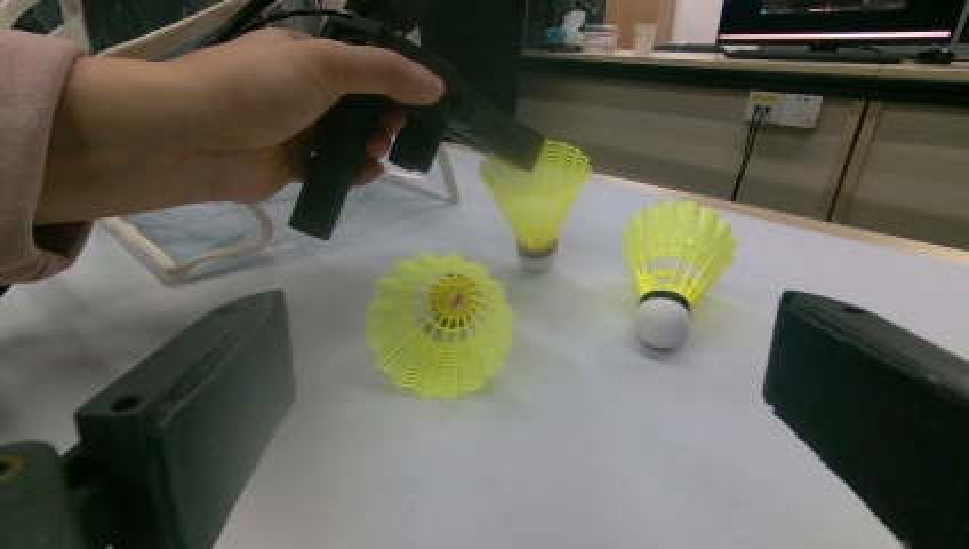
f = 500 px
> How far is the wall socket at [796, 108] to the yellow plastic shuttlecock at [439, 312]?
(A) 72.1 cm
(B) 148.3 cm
B
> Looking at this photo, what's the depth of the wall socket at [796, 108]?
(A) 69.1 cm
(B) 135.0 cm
B
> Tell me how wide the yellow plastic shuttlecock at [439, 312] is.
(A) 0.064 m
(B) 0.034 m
A
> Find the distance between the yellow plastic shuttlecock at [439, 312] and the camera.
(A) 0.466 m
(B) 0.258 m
B
